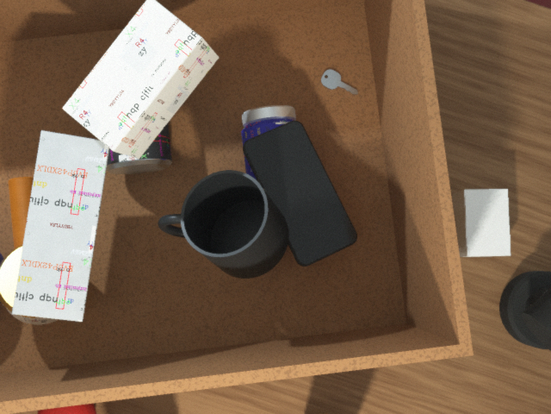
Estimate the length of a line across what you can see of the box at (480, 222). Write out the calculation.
Real size ≈ 7.3 cm
Opposite edges: (479, 189), (482, 255)
Apparent size = √((482 - 479)² + (255 - 189)²) = 66 px
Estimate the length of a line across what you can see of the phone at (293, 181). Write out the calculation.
Real size ≈ 14.6 cm
Opposite edges: (268, 131), (330, 254)
Apparent size = √((330 - 268)² + (254 - 131)²) = 138 px
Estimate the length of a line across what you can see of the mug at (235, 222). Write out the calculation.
Real size ≈ 11.3 cm
Opposite edges: (189, 192), (283, 254)
Apparent size = √((283 - 189)² + (254 - 192)²) = 113 px
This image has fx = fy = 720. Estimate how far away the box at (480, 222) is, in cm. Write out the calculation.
Distance from the camera = focal length · real size / apparent size = 720 · 7.3 / 66 = 79.6 cm
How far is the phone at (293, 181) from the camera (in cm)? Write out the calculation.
Distance from the camera = focal length · real size / apparent size = 720 · 14.6 / 138 = 76.2 cm
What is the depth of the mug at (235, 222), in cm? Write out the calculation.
Distance from the camera = focal length · real size / apparent size = 720 · 11.3 / 113 = 72.0 cm
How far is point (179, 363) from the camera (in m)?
0.70
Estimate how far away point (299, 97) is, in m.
0.84
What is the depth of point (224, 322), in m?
0.81
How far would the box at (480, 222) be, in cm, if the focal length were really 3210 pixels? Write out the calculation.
Distance from the camera = focal length · real size / apparent size = 3210 · 7.3 / 66 = 355.0 cm
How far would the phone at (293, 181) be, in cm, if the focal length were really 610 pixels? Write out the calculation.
Distance from the camera = focal length · real size / apparent size = 610 · 14.6 / 138 = 64.5 cm
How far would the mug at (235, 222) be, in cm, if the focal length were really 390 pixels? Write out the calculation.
Distance from the camera = focal length · real size / apparent size = 390 · 11.3 / 113 = 39.0 cm
